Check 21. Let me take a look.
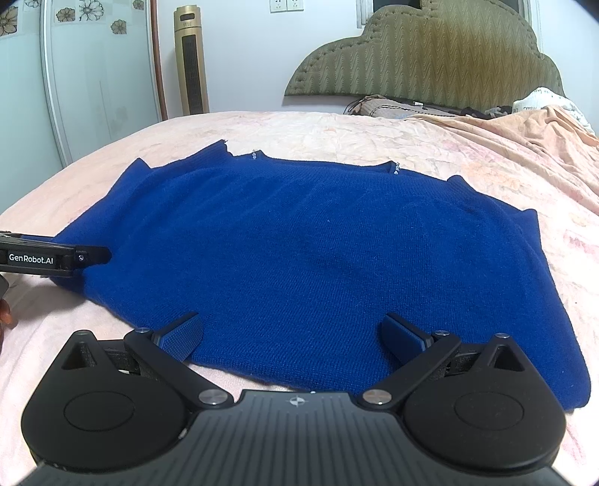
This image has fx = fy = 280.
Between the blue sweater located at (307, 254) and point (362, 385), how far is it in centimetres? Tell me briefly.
approx 9.3 centimeters
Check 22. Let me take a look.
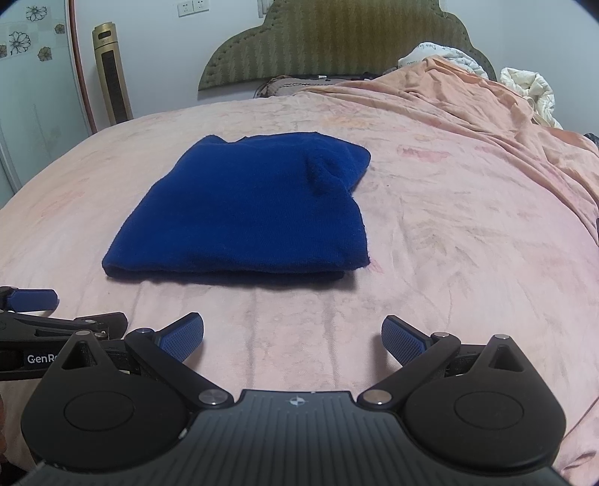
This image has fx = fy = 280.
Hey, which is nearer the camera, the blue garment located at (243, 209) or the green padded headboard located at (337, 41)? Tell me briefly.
Closer: the blue garment
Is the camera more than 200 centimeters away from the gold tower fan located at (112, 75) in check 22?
Nope
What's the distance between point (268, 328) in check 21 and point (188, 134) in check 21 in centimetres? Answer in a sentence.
It comes to 53.4 centimeters.
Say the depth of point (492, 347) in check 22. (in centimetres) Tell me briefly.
Roughly 7.2 centimeters from the viewpoint.
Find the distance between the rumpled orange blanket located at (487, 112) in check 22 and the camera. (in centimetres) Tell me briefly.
About 50.1 centimeters.
